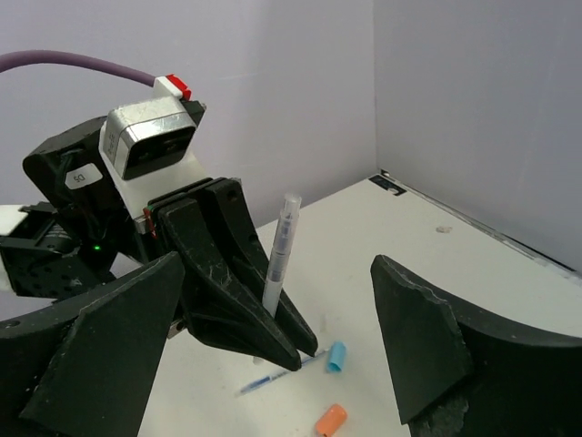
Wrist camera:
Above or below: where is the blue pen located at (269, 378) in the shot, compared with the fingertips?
below

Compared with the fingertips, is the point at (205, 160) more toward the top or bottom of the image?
top

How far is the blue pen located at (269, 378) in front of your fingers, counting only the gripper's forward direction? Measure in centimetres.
7.5

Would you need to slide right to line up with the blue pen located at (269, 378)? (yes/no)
no

